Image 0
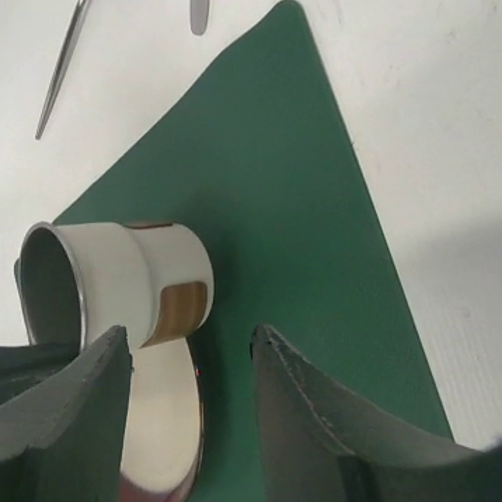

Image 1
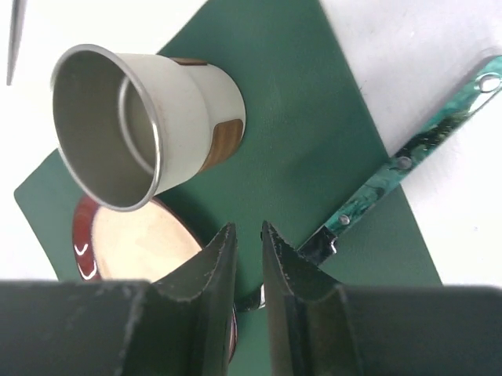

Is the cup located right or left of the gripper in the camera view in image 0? Left.
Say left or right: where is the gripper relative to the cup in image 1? Right.
